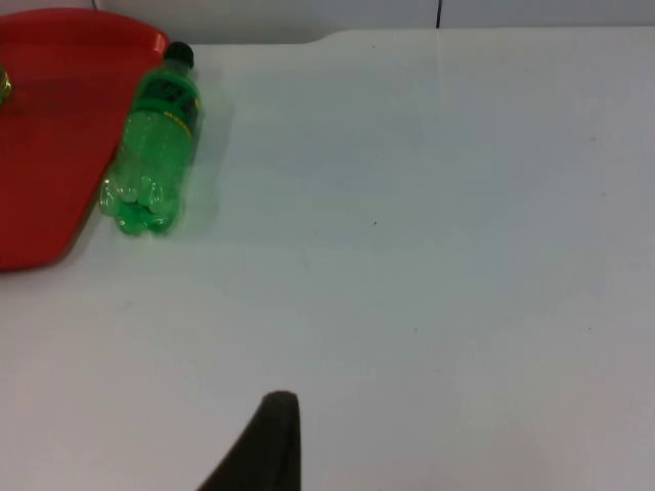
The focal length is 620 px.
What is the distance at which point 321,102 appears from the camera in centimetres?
65.0

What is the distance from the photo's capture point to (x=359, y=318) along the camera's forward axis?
47.1 cm

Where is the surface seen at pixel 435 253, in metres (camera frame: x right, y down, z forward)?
(0.089, -0.008, 0.511)

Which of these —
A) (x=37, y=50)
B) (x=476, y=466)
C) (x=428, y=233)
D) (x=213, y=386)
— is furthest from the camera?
(x=37, y=50)

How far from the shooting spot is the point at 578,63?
678mm

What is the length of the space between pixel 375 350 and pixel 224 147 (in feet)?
0.887

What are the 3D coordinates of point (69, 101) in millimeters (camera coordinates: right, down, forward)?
(-269, -170, 660)

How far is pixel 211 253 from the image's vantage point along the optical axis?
0.519 m

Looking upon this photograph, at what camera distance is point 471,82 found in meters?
0.663

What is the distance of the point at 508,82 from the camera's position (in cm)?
66.1

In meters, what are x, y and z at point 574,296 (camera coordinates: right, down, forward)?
(0.189, 0.025, 0.478)

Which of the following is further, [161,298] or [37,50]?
[37,50]

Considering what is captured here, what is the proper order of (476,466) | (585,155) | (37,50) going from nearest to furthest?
(476,466), (585,155), (37,50)

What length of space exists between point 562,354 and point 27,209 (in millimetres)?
460

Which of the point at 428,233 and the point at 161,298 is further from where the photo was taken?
the point at 428,233

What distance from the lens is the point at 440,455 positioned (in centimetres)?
40.0

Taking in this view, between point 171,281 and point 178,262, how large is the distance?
0.80 inches

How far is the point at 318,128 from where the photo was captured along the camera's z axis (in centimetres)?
62.2

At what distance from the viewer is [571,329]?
0.458 metres

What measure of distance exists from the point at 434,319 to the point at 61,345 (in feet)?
0.910

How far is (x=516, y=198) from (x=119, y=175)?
338 millimetres

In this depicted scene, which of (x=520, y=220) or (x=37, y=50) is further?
(x=37, y=50)

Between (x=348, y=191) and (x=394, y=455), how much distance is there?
0.815 ft
